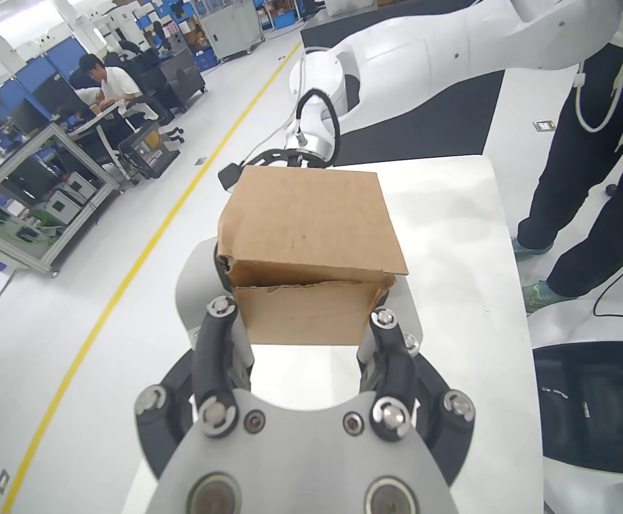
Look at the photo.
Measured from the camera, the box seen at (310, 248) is 10.3 cm away.
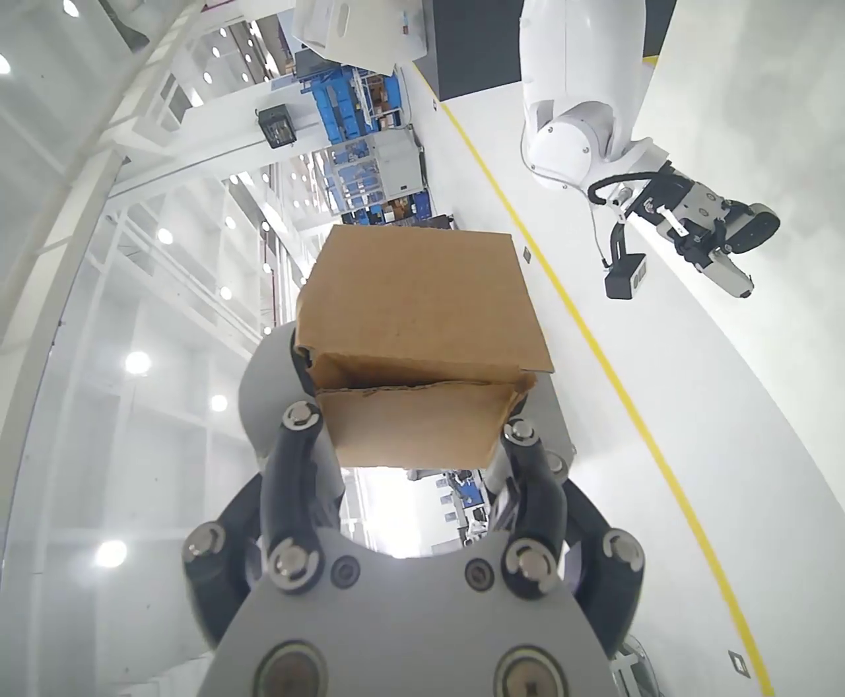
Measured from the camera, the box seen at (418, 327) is 10.5 cm away.
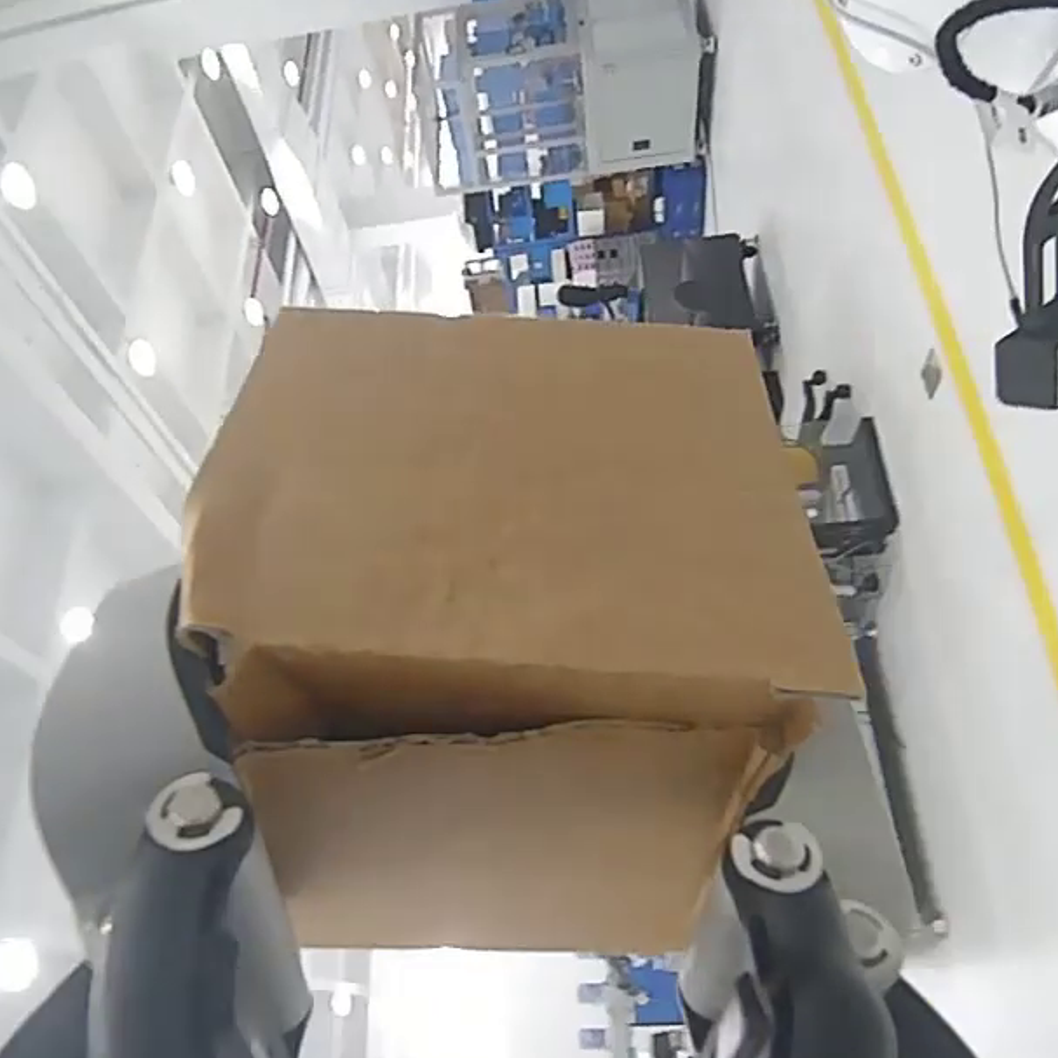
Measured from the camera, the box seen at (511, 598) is 10.0 cm away.
